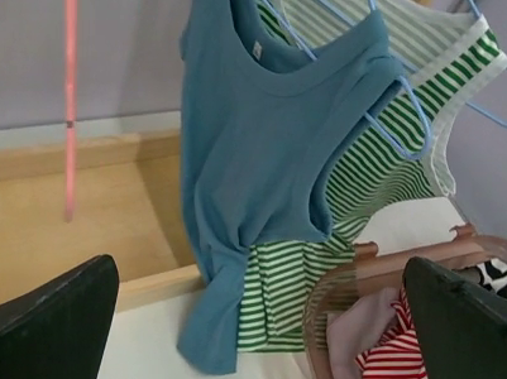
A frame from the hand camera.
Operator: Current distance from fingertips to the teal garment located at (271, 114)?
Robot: 12.4 inches
